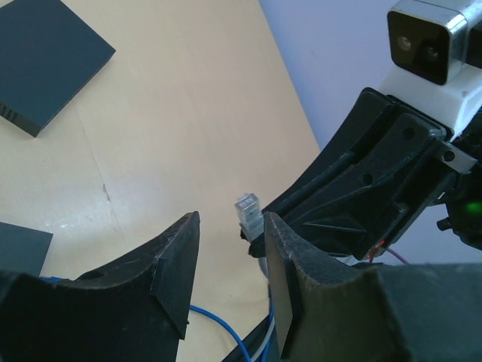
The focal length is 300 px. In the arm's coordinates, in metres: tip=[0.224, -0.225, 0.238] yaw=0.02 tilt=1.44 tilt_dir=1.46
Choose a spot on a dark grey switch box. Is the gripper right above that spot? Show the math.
Dark grey switch box: at (24, 246)
Spot straight below the gripper: (78, 280)
Error right in the picture ≈ -0.057 m
Error up in the picture ≈ 0.017 m
Picture right, in the arm's axes = (cos(yaw), sin(yaw)) = (cos(0.02), sin(0.02)) = (1.000, 0.020)
Picture up, in the arm's axes = (-sin(yaw), cos(yaw)) = (-0.020, 1.000)
Move = error right · picture right + error up · picture up = -0.057 · (1.000, 0.020) + 0.017 · (-0.020, 1.000) = (-0.057, 0.016) m
New position = tip + move = (0.224, -0.225) + (-0.057, 0.016) = (0.167, -0.209) m
Distance to move = √((-0.057)² + 0.016²) = 0.059 m
Lined up (within 0.02 m)? 0.059 ≥ 0.02, so no
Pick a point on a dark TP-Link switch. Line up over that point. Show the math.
Dark TP-Link switch: at (53, 53)
Spot straight below the gripper: (78, 280)
Error right in the picture ≈ -0.093 m
Error up in the picture ≈ 0.228 m
Picture right, in the arm's axes = (cos(yaw), sin(yaw)) = (cos(0.02), sin(0.02)) = (1.000, 0.020)
Picture up, in the arm's axes = (-sin(yaw), cos(yaw)) = (-0.020, 1.000)
Move = error right · picture right + error up · picture up = -0.093 · (1.000, 0.020) + 0.228 · (-0.020, 1.000) = (-0.098, 0.226) m
New position = tip + move = (0.224, -0.225) + (-0.098, 0.226) = (0.126, 0.001) m
Distance to move = √((-0.098)² + 0.226²) = 0.246 m
Lined up before moving (within 0.02 m)? 0.246 ≥ 0.02, so no
